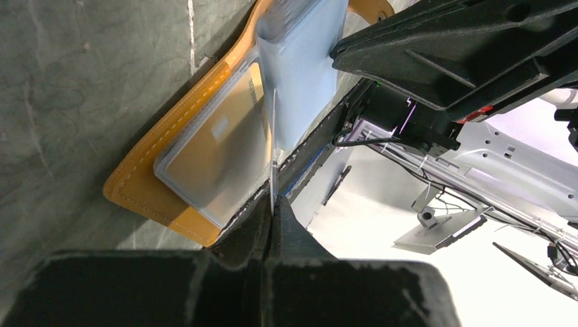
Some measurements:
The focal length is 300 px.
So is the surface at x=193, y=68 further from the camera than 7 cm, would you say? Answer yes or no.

yes

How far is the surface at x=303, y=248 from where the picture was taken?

8.1 cm

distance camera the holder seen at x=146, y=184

9.9 cm

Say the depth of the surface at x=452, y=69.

15.9 cm

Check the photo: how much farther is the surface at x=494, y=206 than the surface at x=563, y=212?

36.8 cm

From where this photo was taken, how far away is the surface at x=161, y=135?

9.3 cm

